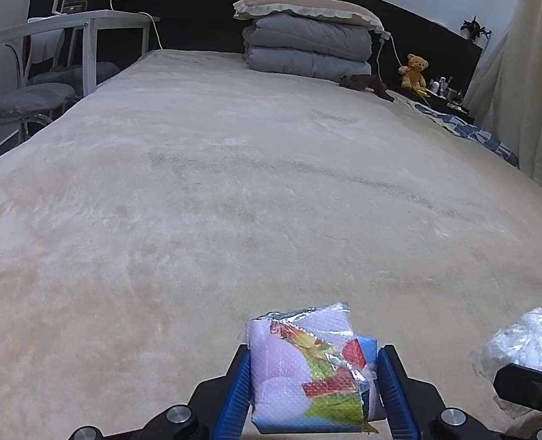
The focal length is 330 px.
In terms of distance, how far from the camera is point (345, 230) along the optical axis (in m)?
0.34

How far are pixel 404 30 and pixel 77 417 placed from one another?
92.28 inches

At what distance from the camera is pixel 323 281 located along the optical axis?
0.867 ft

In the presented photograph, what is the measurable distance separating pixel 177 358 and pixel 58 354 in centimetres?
8.0

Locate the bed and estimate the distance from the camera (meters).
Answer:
(264, 194), 0.360 meters

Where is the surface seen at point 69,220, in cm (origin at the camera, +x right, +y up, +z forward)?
(-18.9, 0.7, 26.8)

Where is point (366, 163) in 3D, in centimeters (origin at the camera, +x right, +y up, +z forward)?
(14.4, 9.1, 49.1)

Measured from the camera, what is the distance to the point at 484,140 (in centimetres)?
144.1

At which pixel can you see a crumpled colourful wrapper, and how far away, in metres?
[311,369], 0.098 metres

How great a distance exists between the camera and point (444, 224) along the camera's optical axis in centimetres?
38.9

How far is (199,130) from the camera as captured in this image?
484mm

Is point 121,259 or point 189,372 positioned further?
point 121,259

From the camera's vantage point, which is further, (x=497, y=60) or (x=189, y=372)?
(x=497, y=60)

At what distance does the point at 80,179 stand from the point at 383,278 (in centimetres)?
33.3

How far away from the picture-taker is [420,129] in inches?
36.13

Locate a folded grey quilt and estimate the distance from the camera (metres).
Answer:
(310,47), 1.380 metres

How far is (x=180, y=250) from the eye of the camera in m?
0.26

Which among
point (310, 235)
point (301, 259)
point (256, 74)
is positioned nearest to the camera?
point (301, 259)

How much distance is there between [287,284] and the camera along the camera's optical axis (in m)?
0.25

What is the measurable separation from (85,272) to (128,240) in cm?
4.9
